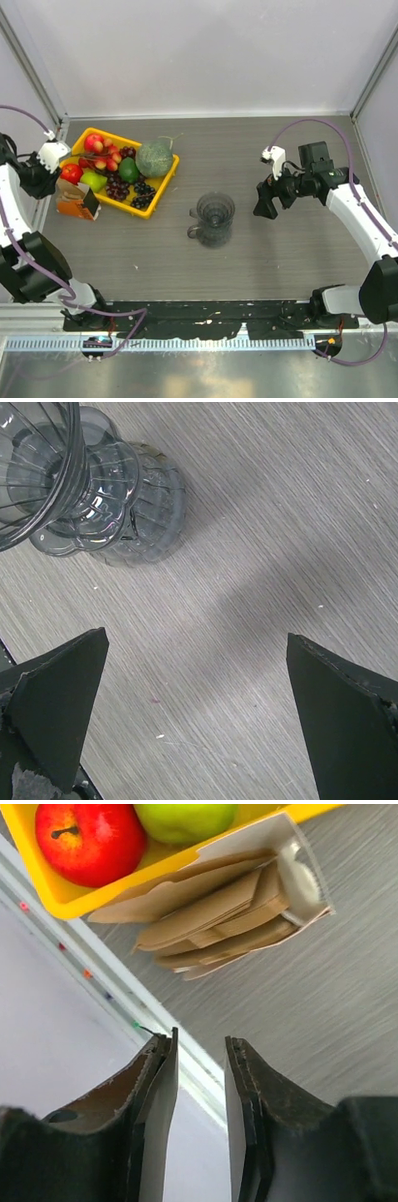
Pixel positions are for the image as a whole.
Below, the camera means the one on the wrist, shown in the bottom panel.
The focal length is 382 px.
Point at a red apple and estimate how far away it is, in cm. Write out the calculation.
Location: (89, 829)
Edge pixels: (42, 851), (134, 809)
Size in the image = √((134 - 42)² + (851 - 809)²) = 101 px
True size ≈ 7.1 cm
Depth = focal length × true size / size in the image = 382 × 7.1 / 101 = 26.9 cm
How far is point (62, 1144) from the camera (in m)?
0.041
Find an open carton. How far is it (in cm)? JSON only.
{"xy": [300, 871], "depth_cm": 19.5}
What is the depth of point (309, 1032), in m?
0.338
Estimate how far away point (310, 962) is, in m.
0.319
